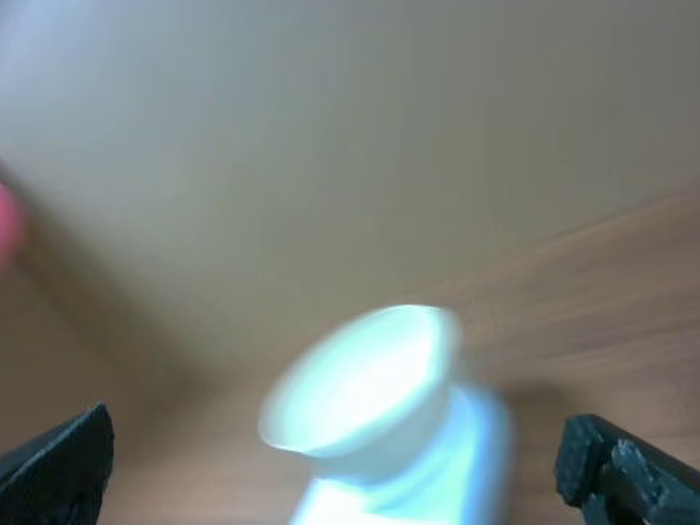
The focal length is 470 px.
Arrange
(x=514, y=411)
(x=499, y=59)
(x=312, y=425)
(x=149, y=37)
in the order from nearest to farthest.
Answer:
(x=514, y=411), (x=312, y=425), (x=499, y=59), (x=149, y=37)

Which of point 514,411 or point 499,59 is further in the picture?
point 499,59

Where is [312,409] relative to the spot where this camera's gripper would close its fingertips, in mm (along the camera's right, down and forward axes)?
(-33, 101, 344)

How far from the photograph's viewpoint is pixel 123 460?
91.2cm

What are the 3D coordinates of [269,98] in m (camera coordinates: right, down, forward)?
(-0.113, -0.228, 0.656)

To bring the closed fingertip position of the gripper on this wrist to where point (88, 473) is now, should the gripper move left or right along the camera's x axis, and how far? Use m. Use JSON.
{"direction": "left", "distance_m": 0.046}

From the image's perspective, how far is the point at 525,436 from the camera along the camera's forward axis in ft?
1.192

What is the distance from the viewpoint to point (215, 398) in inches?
34.28

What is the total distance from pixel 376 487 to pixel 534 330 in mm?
226

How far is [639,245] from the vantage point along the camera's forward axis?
48.0 centimetres

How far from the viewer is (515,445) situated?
1.185 feet

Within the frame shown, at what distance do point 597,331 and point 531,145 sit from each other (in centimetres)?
24.8

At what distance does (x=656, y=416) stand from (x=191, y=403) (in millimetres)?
834

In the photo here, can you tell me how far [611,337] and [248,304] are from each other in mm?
647

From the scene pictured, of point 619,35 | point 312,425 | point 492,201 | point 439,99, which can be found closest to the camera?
point 312,425

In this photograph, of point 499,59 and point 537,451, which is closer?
point 537,451

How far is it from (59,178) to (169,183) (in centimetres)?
28.3

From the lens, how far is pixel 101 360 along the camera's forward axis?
99.4 cm

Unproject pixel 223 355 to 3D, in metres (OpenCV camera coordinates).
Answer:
(-0.271, 0.199, 1.012)

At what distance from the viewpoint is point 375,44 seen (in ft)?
1.857

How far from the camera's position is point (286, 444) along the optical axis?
37.8cm

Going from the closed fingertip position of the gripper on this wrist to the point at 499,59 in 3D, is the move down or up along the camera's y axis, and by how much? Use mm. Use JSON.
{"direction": "up", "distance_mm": 261}

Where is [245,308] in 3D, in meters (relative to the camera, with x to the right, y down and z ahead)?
(-0.200, 0.088, 0.907)

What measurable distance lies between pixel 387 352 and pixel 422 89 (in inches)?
12.70

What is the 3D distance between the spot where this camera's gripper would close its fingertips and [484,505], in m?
0.281

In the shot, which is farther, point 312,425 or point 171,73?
point 171,73

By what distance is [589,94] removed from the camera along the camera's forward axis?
51.1 cm
